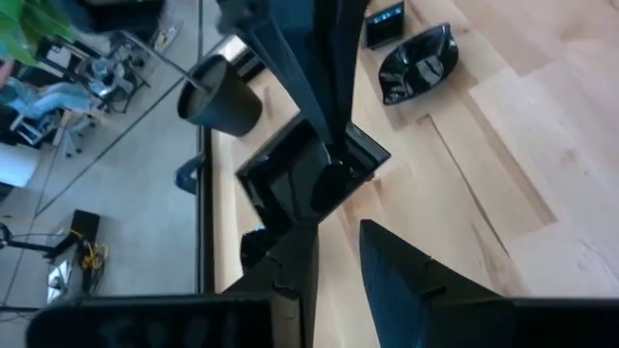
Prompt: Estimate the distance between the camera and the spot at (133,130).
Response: 3.29 meters

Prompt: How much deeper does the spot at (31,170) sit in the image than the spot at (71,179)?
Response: 0.97 meters

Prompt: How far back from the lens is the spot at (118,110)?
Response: 3.80 meters

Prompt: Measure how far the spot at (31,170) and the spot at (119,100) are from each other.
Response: 2.39 meters

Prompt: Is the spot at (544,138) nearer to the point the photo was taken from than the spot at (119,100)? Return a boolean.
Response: True

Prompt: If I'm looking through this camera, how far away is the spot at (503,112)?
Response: 0.30 meters

